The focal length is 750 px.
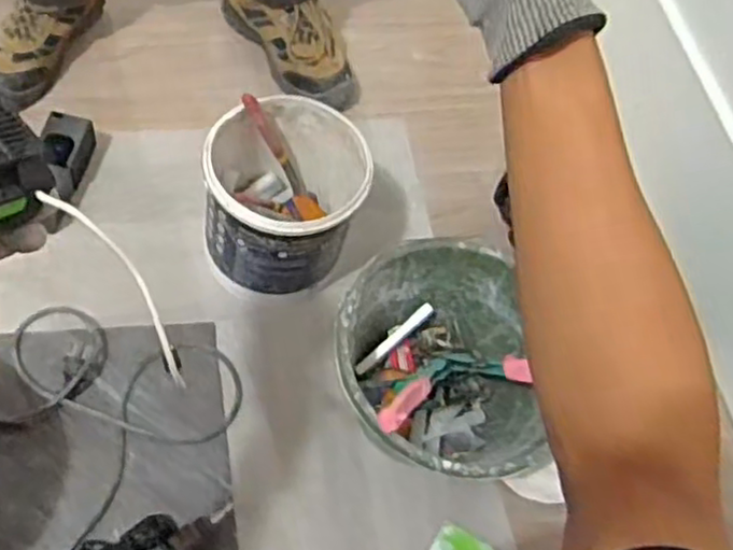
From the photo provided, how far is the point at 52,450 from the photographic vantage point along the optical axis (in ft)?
2.67

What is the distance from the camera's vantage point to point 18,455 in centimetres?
80.4

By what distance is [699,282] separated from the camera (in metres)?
1.05

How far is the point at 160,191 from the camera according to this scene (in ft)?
3.30

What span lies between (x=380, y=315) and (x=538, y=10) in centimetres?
55.0

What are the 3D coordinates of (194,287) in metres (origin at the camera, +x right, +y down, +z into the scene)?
(-0.235, 0.017, 0.960)

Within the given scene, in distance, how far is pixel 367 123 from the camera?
114.6cm

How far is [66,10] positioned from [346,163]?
486mm

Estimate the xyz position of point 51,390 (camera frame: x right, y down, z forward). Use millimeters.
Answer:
(-378, 137, 831)

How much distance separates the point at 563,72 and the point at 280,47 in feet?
2.51

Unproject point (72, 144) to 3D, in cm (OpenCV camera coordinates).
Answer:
(-40.2, -17.6, 95.6)

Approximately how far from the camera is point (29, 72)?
991 millimetres

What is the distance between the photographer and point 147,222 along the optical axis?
3.253ft

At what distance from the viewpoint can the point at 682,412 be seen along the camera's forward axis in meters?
0.43

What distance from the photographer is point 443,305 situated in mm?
920
